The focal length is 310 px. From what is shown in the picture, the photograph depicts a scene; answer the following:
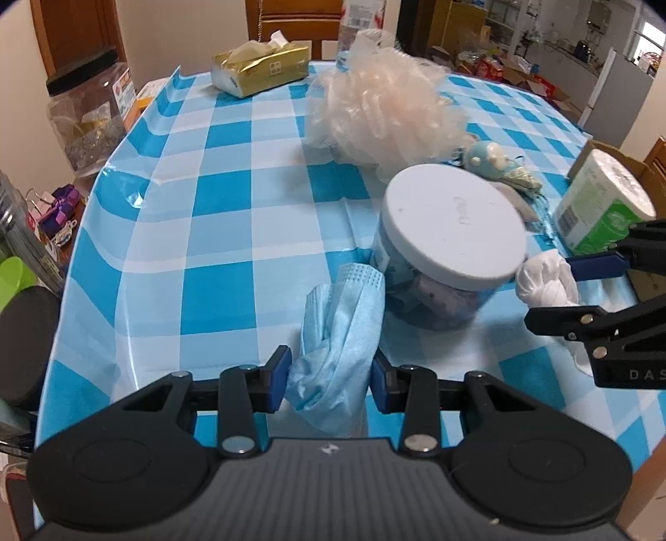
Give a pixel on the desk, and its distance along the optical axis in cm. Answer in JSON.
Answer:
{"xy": [258, 217], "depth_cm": 25.9}

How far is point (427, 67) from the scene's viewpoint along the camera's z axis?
0.784 feet

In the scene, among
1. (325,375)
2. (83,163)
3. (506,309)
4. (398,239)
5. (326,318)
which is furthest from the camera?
(83,163)

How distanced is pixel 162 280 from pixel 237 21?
196.6 cm

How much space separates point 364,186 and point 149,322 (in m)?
0.22

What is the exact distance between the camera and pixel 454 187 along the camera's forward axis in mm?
192

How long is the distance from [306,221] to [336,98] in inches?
4.32

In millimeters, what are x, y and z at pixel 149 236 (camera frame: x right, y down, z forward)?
(-159, -38, 239)

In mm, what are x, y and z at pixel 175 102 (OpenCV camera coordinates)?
(-243, -280, 388)

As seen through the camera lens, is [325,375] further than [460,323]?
No

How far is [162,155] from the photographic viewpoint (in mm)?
307

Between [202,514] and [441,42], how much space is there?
4.14 m

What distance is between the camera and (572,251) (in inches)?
10.52

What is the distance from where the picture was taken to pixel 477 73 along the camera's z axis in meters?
2.56

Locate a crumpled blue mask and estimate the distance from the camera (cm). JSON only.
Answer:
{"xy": [341, 333], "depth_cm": 13.6}

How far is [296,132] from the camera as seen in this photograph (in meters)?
0.34

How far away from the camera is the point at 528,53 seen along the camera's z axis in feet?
9.27

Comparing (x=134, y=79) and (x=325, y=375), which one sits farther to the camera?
(x=134, y=79)

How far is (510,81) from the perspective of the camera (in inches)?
88.75
